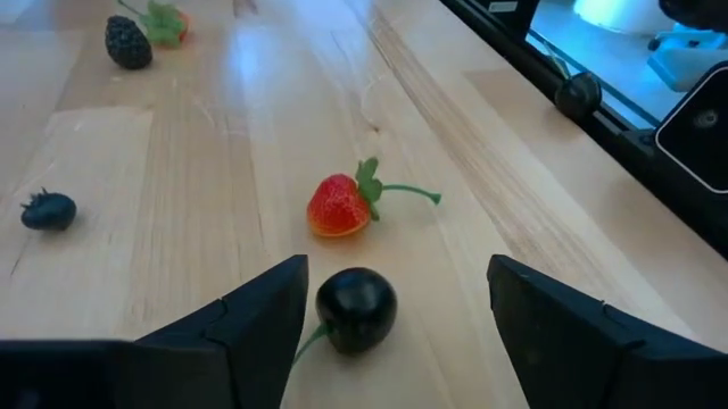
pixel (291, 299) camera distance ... 3 in.
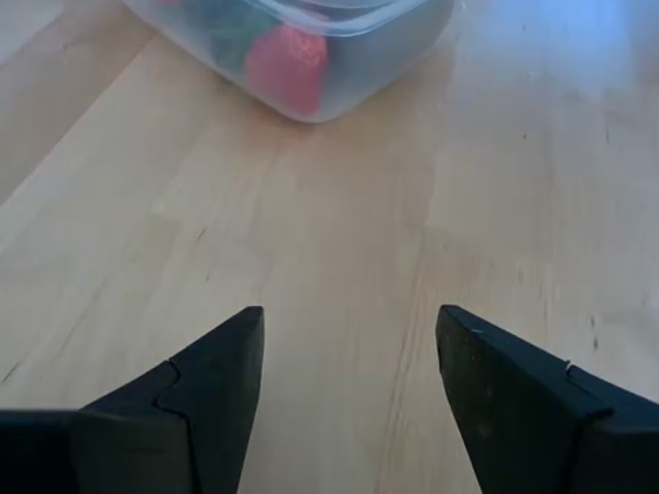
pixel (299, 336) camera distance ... 5 in.
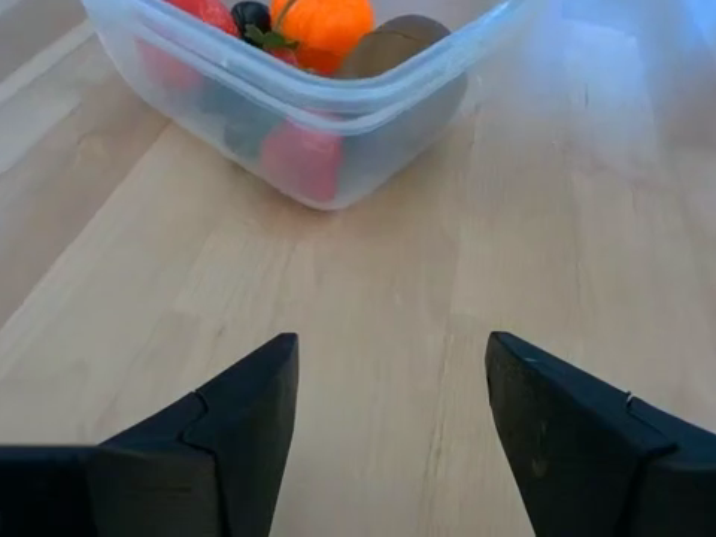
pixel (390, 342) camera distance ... 6 in.
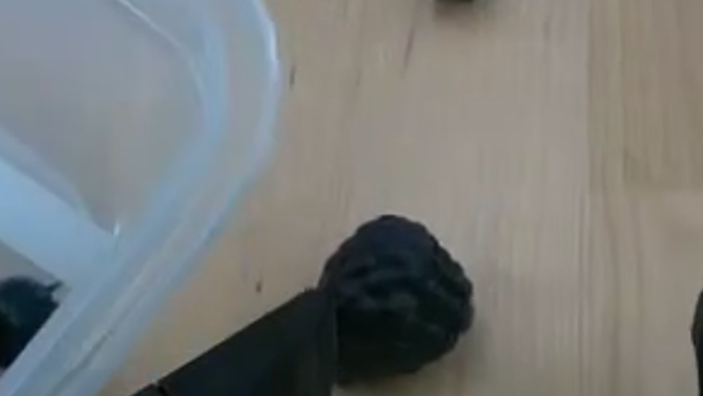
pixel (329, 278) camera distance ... 5 in.
